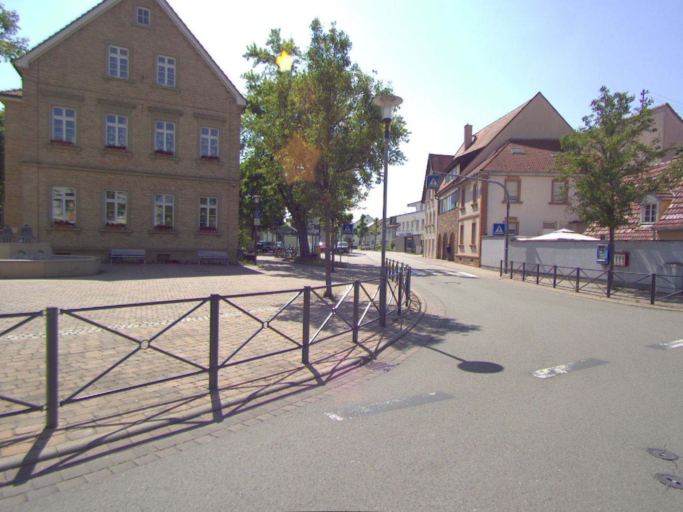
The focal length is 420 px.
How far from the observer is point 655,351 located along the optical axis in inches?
256

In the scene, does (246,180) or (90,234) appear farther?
(246,180)

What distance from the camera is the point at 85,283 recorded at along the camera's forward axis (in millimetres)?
12151

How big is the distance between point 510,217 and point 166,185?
24.8 m

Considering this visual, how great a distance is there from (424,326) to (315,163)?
18.4 ft

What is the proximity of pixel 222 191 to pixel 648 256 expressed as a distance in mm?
21963

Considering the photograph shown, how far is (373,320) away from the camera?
8882 mm

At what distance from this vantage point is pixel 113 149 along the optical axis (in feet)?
76.3

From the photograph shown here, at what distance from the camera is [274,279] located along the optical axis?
16103 mm

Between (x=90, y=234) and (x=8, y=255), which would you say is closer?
(x=8, y=255)

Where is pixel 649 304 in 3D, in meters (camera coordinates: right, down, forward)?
(9.43, 1.42, 12.97)

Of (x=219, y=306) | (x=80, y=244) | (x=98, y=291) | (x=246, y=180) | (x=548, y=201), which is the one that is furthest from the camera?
(x=246, y=180)

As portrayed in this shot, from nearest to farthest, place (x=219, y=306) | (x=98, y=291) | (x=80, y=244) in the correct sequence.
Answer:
(x=219, y=306), (x=98, y=291), (x=80, y=244)

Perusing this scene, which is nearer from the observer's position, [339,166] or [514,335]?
[514,335]

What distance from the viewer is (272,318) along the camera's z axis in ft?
28.2

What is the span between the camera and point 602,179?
1724 centimetres

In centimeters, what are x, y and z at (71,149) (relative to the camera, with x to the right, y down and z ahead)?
(-1451, -552, 2247)

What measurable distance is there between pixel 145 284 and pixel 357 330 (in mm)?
7756

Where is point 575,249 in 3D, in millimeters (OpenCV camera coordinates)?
(11610, -309, 21005)

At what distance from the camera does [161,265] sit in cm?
1974

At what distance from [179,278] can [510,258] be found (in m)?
16.7

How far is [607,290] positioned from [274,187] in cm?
2400

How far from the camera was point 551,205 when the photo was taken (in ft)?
107
